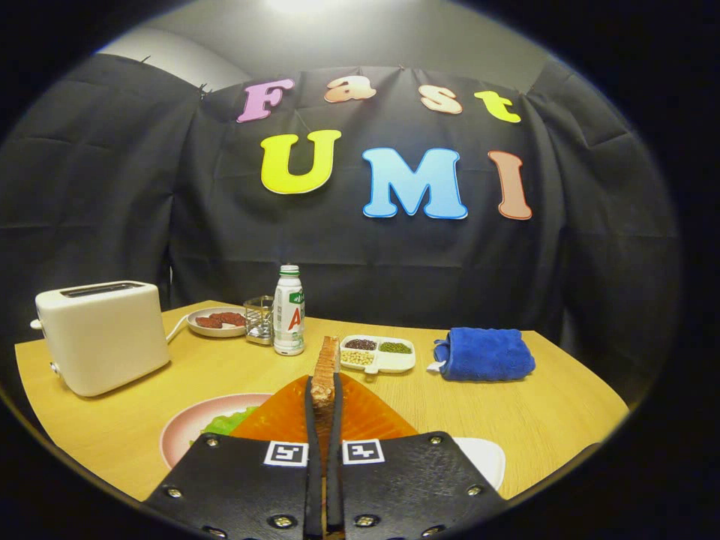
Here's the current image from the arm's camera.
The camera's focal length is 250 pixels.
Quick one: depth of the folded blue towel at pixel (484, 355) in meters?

~0.384 m

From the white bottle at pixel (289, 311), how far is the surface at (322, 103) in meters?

~0.979 m

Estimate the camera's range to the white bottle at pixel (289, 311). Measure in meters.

~0.454 m

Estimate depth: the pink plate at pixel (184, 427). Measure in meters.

~0.167 m

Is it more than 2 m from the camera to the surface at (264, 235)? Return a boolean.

false

